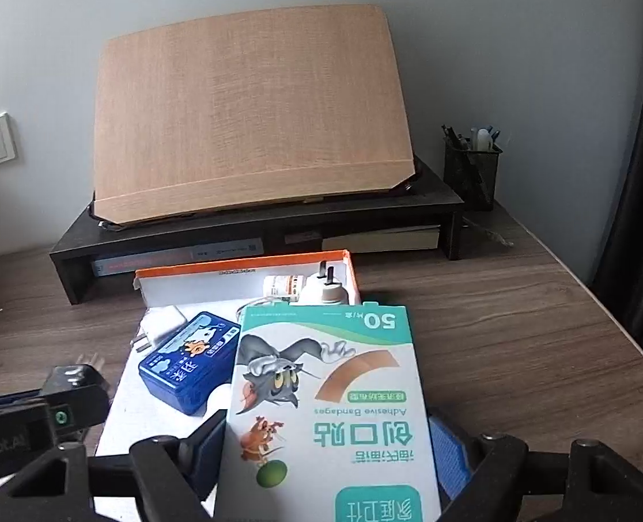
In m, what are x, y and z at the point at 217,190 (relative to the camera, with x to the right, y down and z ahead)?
(-0.116, -0.081, 0.470)

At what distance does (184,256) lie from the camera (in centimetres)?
53.1

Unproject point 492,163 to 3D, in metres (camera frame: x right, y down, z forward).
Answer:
(0.250, -0.150, 0.592)

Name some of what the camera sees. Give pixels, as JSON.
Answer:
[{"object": "mesh pen holder", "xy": [473, 164]}]

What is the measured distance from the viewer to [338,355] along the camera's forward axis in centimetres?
14.3

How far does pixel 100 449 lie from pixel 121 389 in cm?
6.9

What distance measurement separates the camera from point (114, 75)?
488 mm

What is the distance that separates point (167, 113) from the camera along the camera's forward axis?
48.8 cm

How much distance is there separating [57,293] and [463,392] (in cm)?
51.2

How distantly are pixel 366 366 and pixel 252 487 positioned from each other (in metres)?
0.055

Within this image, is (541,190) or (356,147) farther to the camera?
(541,190)

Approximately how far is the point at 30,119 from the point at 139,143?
0.269 m

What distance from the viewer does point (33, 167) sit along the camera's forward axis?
1.939 ft

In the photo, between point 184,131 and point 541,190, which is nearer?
point 184,131

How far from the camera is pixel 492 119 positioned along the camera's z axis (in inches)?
25.50

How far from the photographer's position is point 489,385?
334 mm

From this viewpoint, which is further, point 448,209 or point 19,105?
point 19,105

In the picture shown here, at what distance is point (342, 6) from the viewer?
512 millimetres
